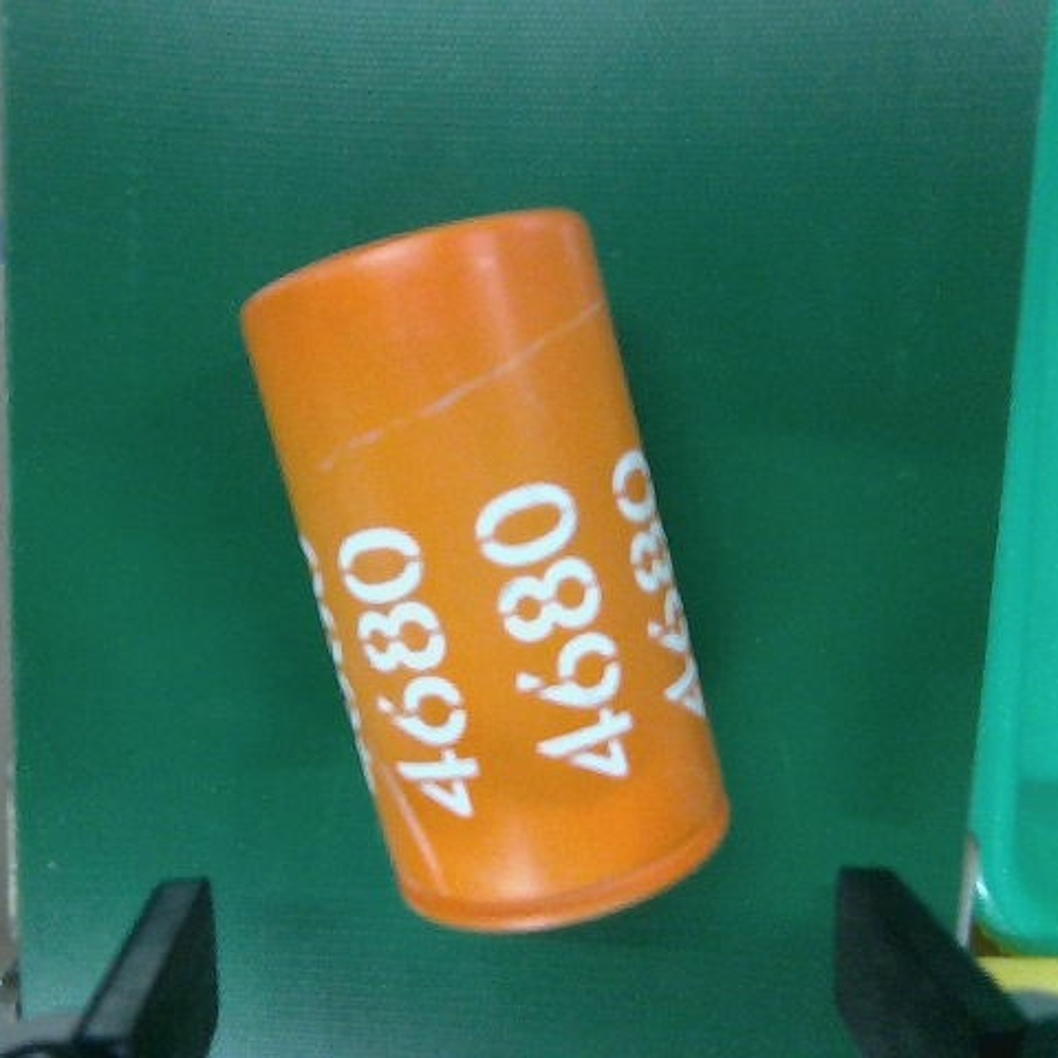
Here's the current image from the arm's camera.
Report the longest visible dimension of the orange cylinder. [inches]
3.3 inches
The orange cylinder width in inches?
1.8 inches
How far off is the orange cylinder from whoever took this picture in inches?
4.7 inches
